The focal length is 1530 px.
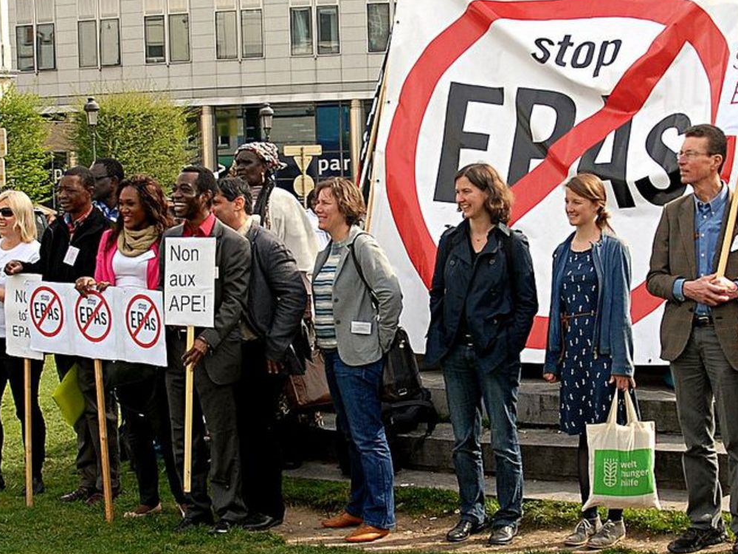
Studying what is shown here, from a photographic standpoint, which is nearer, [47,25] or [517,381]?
[517,381]

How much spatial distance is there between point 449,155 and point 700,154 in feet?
9.73

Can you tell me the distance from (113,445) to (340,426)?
175 cm

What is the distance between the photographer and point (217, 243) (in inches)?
349

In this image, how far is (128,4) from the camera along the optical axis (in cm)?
6032

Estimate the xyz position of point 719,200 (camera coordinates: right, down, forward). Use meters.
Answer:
(1.78, -0.39, 7.67)

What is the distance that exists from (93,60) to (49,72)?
1.94 metres

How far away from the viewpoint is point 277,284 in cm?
895

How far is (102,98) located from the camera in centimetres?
5676

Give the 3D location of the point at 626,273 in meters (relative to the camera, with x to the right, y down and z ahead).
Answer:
(1.35, -0.02, 7.96)

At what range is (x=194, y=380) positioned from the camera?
894 centimetres

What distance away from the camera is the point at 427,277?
10211 millimetres

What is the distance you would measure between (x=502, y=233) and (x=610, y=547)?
176cm

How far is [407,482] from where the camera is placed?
31.1ft

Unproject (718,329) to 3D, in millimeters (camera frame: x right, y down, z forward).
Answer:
(1734, 262, 7527)

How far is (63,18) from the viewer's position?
2414 inches

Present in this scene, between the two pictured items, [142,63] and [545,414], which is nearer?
[545,414]

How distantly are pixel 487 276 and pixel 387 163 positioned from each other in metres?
2.59

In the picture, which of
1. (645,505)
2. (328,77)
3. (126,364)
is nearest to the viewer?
(645,505)

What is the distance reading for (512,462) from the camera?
8315 millimetres

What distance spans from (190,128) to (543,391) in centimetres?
5049

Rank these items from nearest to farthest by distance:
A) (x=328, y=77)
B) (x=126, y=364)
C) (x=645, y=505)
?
(x=645, y=505), (x=126, y=364), (x=328, y=77)

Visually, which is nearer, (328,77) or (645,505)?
(645,505)
